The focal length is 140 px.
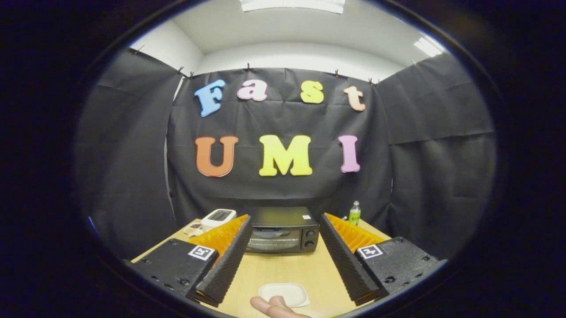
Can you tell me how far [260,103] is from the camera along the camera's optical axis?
3.245 ft

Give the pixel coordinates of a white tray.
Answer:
[285,292]

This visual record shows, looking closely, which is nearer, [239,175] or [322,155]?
[239,175]

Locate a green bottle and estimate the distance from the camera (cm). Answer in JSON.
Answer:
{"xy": [354, 213], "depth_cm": 64.9}

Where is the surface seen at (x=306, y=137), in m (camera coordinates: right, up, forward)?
(0.144, 0.225, 1.005)

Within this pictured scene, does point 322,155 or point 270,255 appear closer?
point 270,255

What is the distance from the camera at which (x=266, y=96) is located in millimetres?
1007

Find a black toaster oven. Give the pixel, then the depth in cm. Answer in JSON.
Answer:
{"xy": [283, 231], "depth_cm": 46.2}

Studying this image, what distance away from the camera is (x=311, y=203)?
0.904 m

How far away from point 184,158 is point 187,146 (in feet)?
0.346

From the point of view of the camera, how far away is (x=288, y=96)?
1.028 metres

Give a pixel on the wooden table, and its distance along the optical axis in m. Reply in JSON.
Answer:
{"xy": [283, 269], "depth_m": 0.397}

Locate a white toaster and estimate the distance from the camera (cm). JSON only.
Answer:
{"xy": [219, 216], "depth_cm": 58.1}

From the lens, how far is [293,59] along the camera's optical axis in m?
1.108

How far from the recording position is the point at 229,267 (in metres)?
0.066

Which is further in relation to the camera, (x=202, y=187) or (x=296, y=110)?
(x=296, y=110)

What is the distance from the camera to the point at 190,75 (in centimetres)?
91.0

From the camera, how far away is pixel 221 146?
906 millimetres

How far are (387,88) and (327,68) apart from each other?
25.29 inches

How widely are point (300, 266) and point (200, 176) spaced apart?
2.766 feet

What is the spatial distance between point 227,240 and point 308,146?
3.110 ft

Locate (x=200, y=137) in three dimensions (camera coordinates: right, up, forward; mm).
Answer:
(-620, 228, 895)
